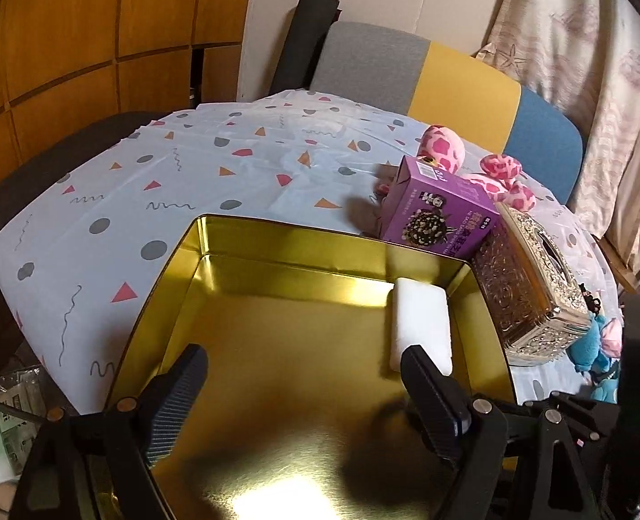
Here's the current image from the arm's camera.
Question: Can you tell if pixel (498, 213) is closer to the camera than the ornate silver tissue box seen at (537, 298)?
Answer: Nope.

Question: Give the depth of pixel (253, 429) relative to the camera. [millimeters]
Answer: 166 mm.

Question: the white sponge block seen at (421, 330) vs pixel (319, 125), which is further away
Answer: Pixel (319, 125).

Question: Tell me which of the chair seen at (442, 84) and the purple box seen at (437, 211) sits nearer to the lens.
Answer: The purple box.

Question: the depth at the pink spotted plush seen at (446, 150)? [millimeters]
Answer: 339 mm.

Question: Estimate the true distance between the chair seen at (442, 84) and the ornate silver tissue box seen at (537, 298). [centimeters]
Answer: 89 cm.

